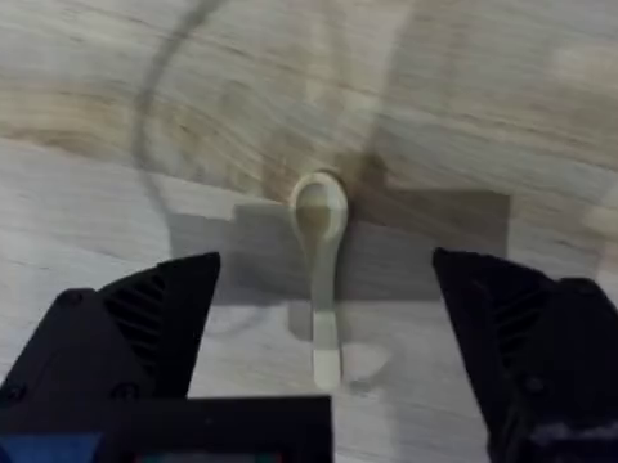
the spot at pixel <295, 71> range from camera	18.1 centimetres
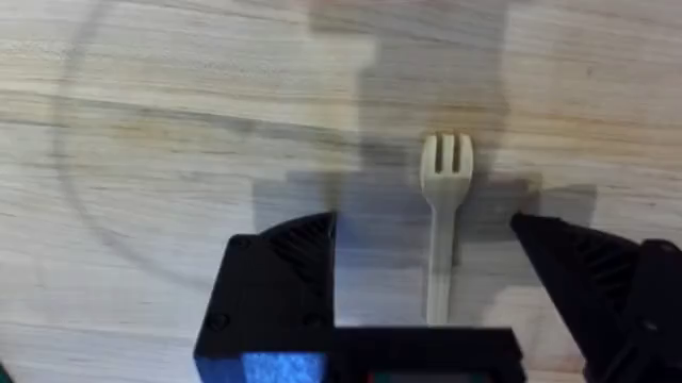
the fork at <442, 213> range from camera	20.4 centimetres
